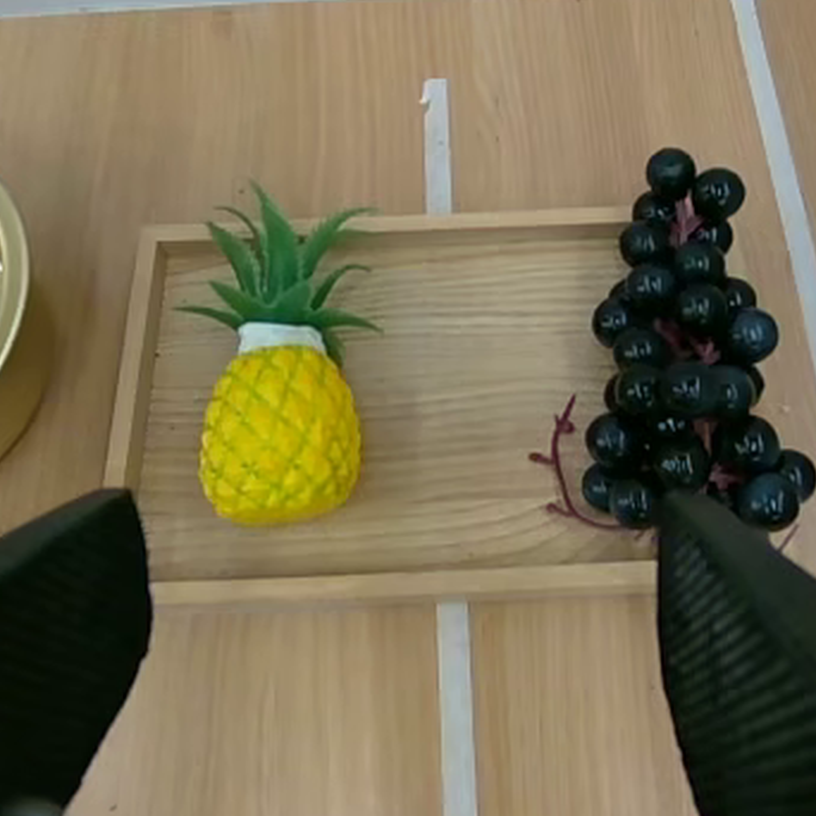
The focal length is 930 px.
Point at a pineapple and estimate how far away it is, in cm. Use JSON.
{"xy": [285, 430], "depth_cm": 31.9}
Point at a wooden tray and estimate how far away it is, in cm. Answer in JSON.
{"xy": [485, 299], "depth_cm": 40.3}
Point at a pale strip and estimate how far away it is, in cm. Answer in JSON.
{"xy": [798, 232], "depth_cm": 42.4}
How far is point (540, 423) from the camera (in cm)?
37.8
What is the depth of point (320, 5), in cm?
48.9
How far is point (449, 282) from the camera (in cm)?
40.6
